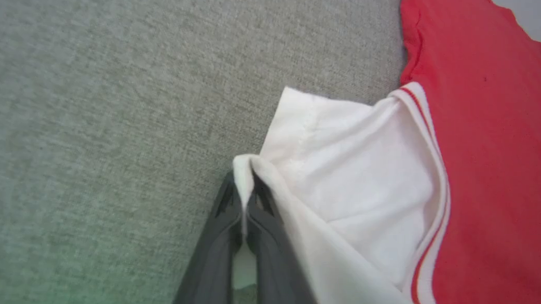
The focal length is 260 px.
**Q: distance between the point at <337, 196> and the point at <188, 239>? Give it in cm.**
about 6.3 cm

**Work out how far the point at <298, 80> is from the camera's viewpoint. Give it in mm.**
about 111 mm

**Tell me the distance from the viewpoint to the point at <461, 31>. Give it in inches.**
about 7.1 in

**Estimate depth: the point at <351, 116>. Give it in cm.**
about 12.0 cm

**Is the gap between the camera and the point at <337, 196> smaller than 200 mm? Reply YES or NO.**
YES

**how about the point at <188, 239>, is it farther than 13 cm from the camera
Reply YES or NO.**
NO

